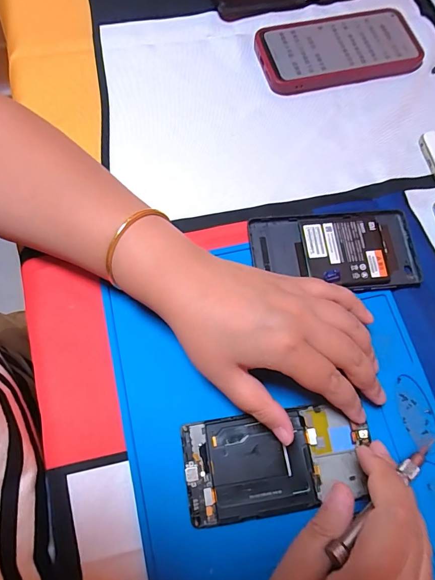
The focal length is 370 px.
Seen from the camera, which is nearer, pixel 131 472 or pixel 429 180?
pixel 131 472

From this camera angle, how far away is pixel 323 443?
0.260m

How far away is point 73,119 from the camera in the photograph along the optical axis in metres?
0.431

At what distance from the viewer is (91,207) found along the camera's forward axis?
26.1cm

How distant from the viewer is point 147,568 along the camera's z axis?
23.1 cm

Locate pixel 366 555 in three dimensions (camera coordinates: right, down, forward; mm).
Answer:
(74, 132, 180)

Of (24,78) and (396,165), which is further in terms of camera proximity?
(24,78)

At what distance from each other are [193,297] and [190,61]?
11.06 inches

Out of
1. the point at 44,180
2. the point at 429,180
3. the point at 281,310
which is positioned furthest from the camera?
the point at 429,180

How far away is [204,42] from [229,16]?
1.61 inches

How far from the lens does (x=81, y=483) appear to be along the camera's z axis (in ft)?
0.796

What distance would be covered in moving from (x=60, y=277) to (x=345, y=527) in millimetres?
261

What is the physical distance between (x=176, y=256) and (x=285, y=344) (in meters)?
0.093

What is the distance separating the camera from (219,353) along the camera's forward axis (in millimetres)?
233

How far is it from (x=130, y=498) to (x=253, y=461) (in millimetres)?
88

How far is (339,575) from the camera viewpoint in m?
0.181

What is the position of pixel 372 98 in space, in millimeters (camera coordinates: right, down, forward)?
(153, -188, 378)

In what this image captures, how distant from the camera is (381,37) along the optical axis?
0.388m

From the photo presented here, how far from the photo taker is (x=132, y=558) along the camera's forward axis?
232 mm

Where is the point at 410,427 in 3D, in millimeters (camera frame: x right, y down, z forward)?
(142, 102, 271)

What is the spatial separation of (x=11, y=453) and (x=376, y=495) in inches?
8.90

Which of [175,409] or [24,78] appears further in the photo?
[24,78]

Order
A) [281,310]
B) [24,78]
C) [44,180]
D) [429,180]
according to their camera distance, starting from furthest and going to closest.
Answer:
[24,78] > [429,180] > [44,180] > [281,310]
